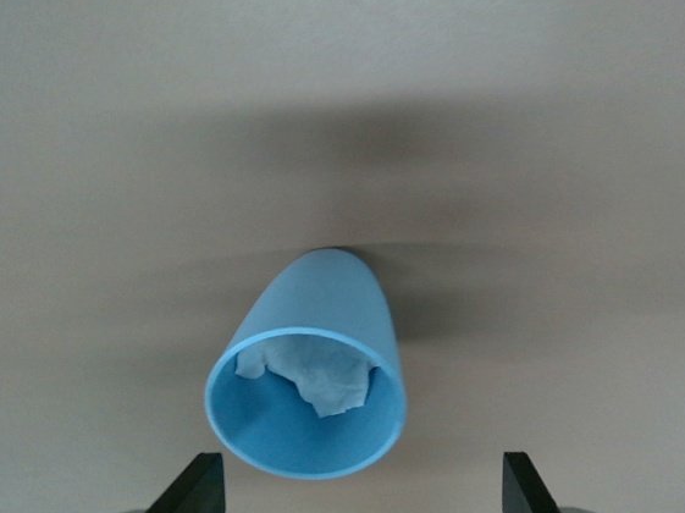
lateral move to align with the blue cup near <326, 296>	left: 18 mm
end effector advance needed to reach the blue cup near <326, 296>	39 mm
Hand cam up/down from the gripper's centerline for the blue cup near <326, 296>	up
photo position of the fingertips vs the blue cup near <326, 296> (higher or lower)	lower
